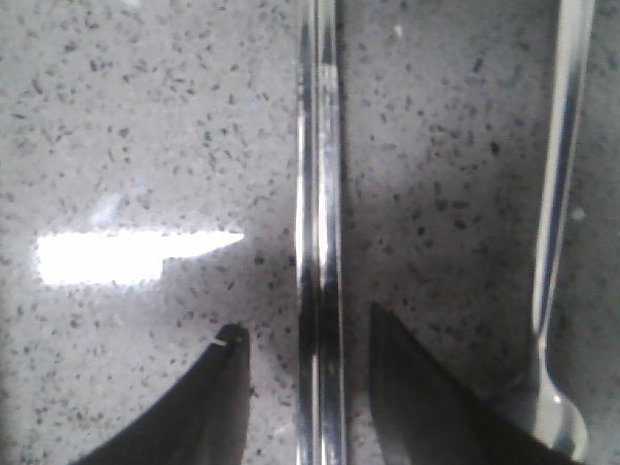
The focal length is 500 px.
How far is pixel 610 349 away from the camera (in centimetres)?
13.6

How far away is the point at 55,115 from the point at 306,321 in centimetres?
8.5

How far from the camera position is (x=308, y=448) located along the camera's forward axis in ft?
0.477

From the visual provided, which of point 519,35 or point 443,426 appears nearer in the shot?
point 443,426

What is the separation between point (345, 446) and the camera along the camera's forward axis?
0.474ft

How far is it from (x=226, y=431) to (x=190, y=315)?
55mm

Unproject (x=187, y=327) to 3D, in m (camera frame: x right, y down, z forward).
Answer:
(-0.034, 0.026, 0.140)

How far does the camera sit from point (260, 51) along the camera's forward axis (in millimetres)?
126

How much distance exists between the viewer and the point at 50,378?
144 millimetres

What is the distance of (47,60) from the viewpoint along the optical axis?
5.04 inches

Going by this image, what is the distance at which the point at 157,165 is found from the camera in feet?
0.433

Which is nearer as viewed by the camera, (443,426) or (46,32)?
(443,426)

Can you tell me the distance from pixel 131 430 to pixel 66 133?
8.8cm

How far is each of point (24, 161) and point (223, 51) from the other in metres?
0.060

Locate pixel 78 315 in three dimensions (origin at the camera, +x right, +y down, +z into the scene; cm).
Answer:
(-6.4, 2.3, 14.0)

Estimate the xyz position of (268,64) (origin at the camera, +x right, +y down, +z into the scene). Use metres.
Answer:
(-0.010, -0.042, 0.126)

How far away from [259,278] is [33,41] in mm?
84

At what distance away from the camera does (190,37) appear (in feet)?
0.413

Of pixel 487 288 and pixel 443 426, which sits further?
pixel 487 288

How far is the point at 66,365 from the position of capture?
143mm

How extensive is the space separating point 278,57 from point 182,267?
0.061 meters
